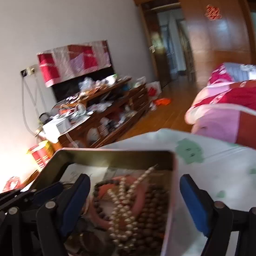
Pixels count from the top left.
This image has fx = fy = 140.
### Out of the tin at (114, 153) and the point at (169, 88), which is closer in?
tin at (114, 153)

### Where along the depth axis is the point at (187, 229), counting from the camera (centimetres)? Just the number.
12

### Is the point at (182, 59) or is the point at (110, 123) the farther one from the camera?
point at (182, 59)

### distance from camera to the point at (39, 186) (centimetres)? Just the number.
18

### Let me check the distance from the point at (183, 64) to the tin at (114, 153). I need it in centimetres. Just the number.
414

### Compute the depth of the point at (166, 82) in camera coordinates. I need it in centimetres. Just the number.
327

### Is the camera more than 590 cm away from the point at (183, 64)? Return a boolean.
False

